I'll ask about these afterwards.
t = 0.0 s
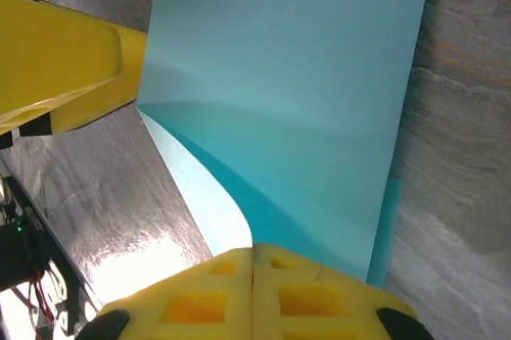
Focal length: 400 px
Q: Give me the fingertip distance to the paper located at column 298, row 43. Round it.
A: 6cm
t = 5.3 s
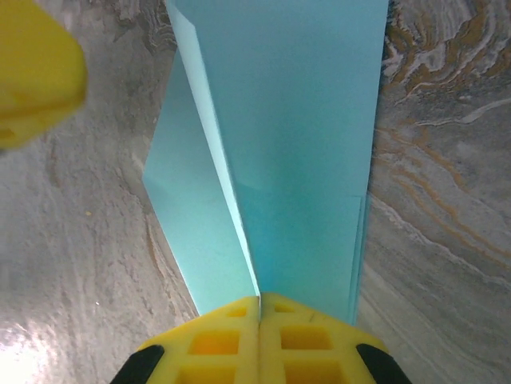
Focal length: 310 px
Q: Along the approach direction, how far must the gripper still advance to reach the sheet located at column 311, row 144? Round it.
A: 3cm
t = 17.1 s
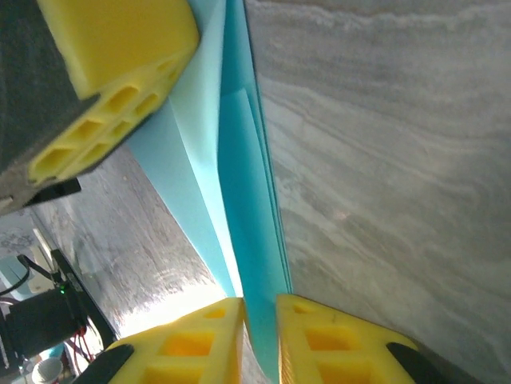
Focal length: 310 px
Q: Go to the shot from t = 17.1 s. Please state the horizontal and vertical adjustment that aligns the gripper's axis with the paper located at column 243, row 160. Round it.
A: left: 0cm, up: 4cm
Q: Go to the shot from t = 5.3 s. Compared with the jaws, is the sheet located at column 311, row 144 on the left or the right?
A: right
